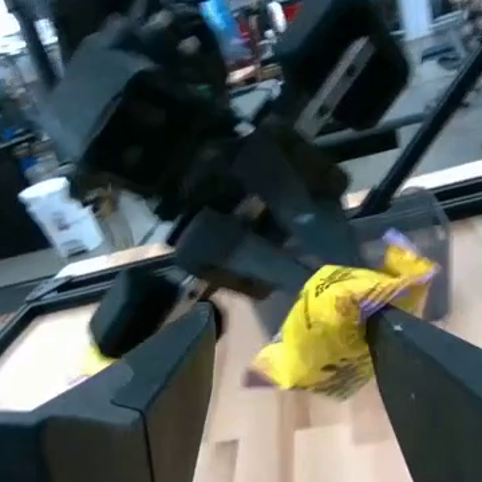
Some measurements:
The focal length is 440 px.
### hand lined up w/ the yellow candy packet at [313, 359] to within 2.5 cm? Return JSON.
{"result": true}

